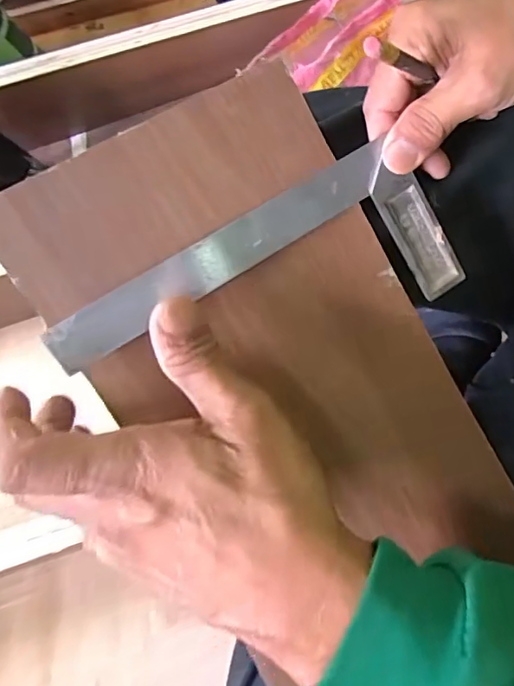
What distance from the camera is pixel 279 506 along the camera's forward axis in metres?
0.259

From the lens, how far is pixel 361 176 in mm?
279

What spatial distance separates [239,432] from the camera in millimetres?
268

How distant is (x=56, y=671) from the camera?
2.542ft

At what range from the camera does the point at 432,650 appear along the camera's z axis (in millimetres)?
240

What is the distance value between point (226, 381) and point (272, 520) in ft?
0.203

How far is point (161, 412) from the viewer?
32.2 centimetres

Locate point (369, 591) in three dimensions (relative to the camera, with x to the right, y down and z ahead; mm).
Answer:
(53, 94, 248)

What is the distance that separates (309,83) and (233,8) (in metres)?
0.256

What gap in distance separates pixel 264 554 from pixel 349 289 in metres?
0.132

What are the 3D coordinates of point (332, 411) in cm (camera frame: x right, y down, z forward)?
(5.0, 3.3, 32.6)

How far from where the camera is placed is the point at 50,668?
77.7 cm

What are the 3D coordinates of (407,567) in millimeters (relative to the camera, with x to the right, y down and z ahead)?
(72, 91, 258)

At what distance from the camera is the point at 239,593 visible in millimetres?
264

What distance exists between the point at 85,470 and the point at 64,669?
1.917ft

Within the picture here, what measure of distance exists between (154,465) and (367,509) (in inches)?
5.35

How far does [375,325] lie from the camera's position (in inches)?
12.35

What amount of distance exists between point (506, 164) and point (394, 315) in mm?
120
